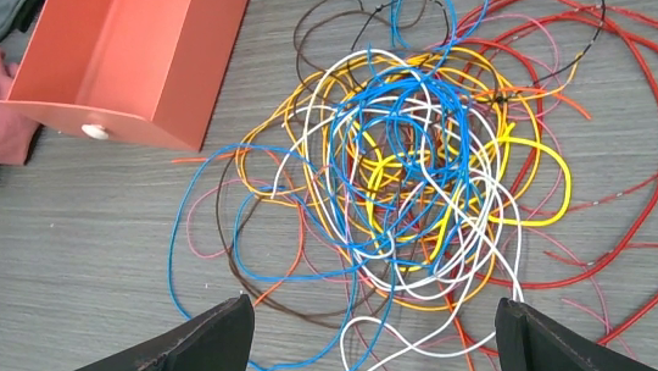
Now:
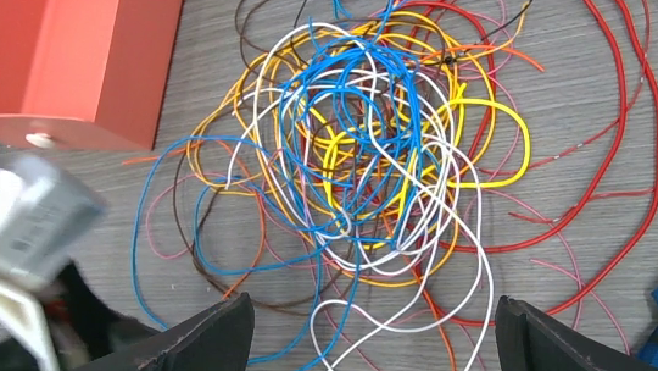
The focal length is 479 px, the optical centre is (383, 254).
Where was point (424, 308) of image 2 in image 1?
[453, 334]
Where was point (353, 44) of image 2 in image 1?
[409, 74]
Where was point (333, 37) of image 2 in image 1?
[389, 64]
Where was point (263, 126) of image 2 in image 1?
[312, 141]
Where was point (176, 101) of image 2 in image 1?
[227, 107]
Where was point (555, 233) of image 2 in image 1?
[588, 277]
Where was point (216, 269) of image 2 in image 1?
[251, 273]
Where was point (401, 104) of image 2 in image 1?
[449, 136]
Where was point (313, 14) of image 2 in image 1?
[371, 39]
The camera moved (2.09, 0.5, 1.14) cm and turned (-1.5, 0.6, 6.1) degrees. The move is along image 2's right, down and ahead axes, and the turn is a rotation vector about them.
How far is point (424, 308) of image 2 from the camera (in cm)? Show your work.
In image 1: (453, 334)
Lens distortion: small
Without the rotation = (453, 334) rotated by (1.5, -0.6, -6.1) degrees = (455, 314)
Shift in x = 455 − 424 = 31 px
Pixels from centre = 455 − 383 = 72 px
Depth = (focal length × move right − pixels from centre × move ahead) / shift = (479 × 2.09 − 72 × 1.14) / 31 = (1001.11 − 82.08) / 31 = 919.03 / 31 = 29.6 cm
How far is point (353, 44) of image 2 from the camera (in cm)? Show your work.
In image 1: (409, 74)
Lens distortion: small
Without the rotation = (409, 74) rotated by (1.5, -0.6, -6.1) degrees = (384, 58)
Shift in x = 384 − 353 = 31 px
Pixels from centre = 384 − 383 = 1 px
Depth = (focal length × move right − pixels from centre × move ahead) / shift = (479 × 2.09 − 1 × 1.14) / 31 = (1001.11 − 1.14) / 31 = 999.97 / 31 = 32.3 cm
